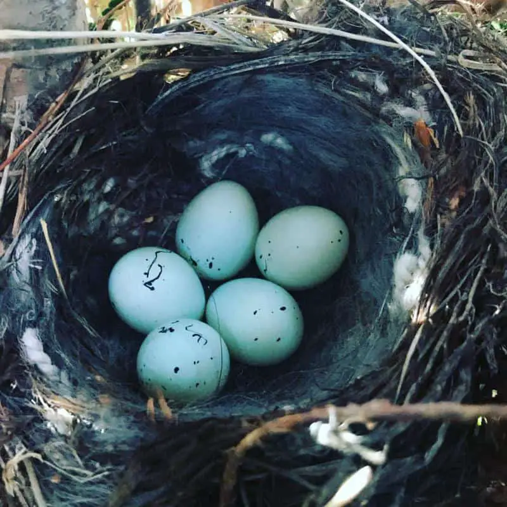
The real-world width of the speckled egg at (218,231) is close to 1.4 centimetres.
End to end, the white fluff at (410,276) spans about 1.3 centimetres.
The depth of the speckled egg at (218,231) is 17.4 centimetres.
